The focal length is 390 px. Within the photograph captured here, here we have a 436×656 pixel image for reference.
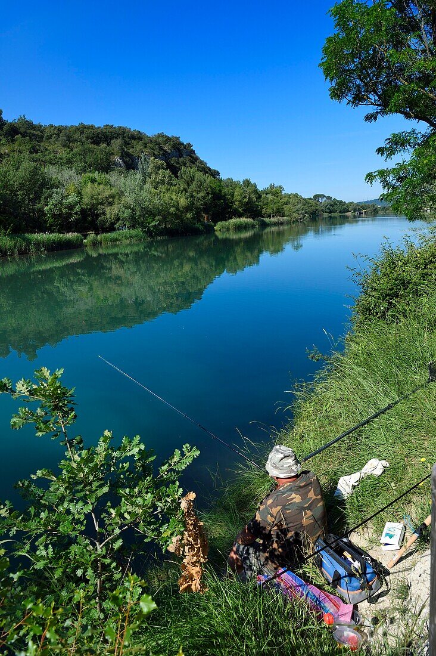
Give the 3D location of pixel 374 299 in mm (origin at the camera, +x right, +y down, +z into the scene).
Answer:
(2923, -529, 7199)

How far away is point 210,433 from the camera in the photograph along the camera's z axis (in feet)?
20.7

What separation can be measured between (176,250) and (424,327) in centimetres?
3117

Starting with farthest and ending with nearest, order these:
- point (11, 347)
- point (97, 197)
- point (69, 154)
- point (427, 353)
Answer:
point (69, 154)
point (97, 197)
point (11, 347)
point (427, 353)

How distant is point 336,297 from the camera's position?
15.2m

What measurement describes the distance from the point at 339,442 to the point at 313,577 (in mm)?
2071

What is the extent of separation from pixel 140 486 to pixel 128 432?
4589 millimetres

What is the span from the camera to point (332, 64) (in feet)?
39.7

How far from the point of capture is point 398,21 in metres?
11.1

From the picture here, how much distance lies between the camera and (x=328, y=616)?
7.91 ft

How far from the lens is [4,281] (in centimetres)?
2181

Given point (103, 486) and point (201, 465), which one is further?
point (201, 465)

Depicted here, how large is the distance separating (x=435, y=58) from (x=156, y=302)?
12237 millimetres

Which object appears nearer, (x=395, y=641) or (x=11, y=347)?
(x=395, y=641)

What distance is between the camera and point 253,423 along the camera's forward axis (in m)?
6.70

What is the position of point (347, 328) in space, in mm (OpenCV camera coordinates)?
(3598, 25, 10695)

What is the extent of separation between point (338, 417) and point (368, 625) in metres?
2.92

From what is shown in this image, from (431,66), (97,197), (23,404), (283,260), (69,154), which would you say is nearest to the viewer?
(23,404)

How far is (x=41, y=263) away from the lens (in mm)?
28719

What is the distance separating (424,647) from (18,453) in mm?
6030

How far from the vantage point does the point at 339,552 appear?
292 centimetres

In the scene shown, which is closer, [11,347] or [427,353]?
[427,353]

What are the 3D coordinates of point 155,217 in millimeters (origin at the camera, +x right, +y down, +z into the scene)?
(-7572, -13442, 46844)
